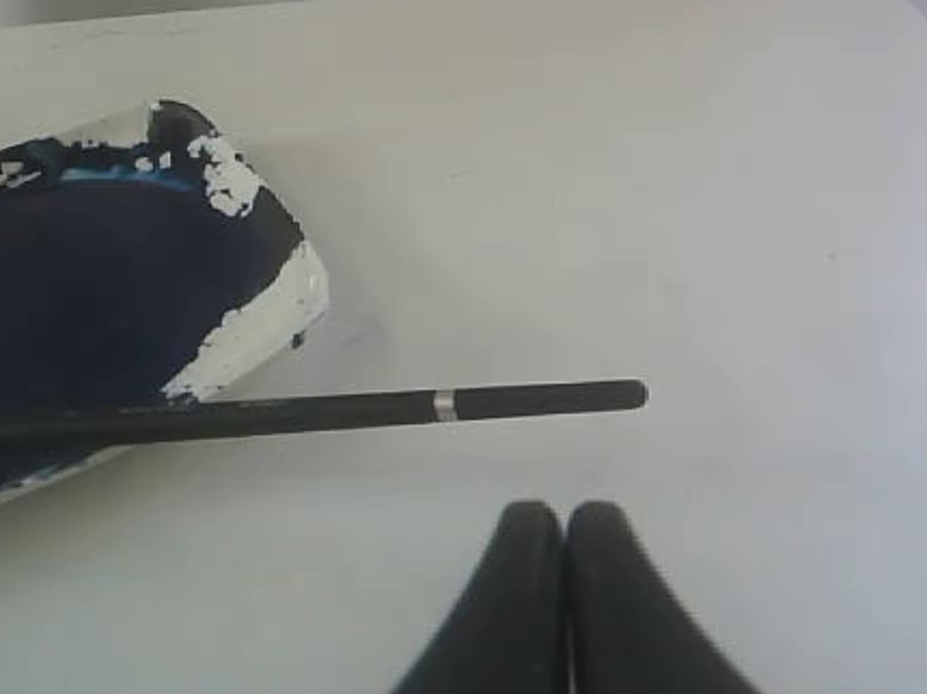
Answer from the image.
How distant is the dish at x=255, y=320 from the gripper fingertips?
30.4 cm
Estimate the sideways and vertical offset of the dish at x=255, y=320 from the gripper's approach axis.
left by 10.7 cm / down by 7.3 cm
